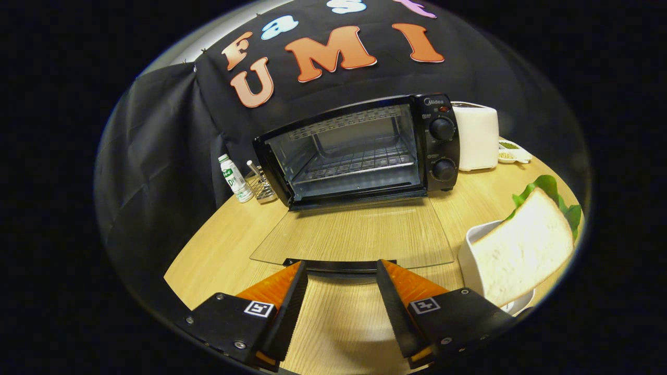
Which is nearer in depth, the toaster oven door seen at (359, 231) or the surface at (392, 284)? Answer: The closer one is the surface at (392, 284).
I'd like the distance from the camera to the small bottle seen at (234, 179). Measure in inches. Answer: Estimated at 17.9 inches.
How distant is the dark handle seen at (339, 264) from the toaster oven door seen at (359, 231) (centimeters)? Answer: About 8.8 centimeters, straight-line.
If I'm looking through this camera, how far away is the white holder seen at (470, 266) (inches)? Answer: That's 4.9 inches.
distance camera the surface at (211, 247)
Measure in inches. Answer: It's 14.1 inches away.
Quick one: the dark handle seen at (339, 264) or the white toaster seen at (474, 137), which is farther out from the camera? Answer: Looks like the white toaster.
